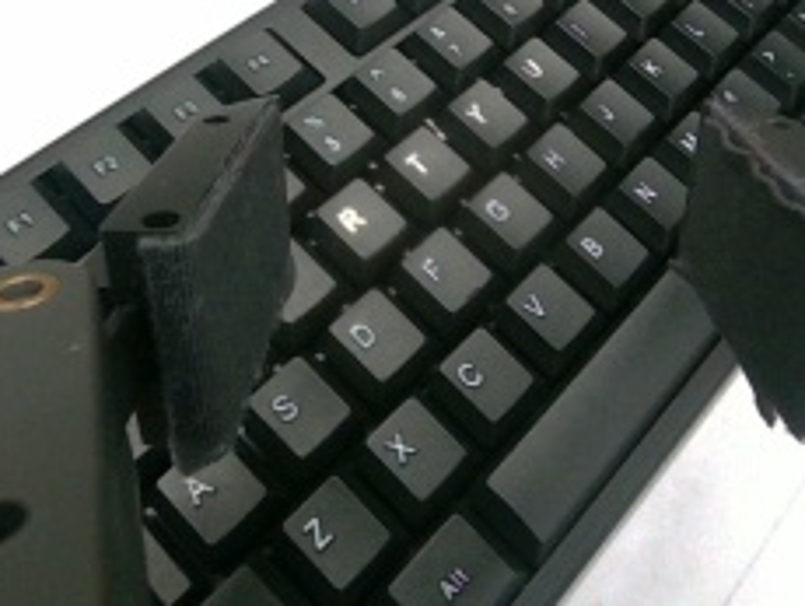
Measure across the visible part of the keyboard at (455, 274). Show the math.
Real size ≈ 12.9 cm
Edges: (283, 1), (611, 522)
Size in the image = √((611 - 283)² + (522 - 1)²) = 616 px
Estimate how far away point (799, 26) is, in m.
0.193
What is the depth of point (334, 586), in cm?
12.0
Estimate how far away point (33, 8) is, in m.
0.185
